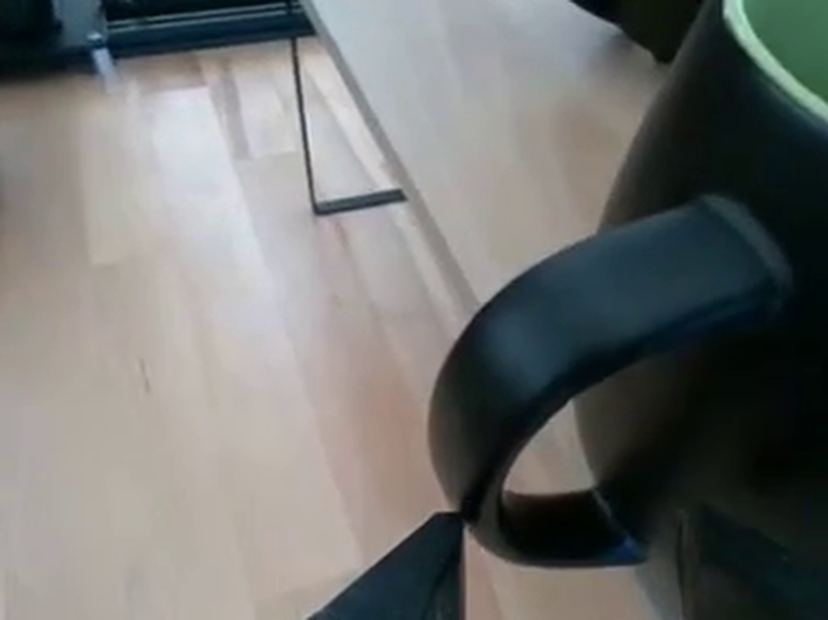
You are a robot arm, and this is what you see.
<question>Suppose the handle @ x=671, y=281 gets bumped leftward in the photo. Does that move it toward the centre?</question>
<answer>yes</answer>
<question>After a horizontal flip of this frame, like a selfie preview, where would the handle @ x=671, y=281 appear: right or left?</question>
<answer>left</answer>
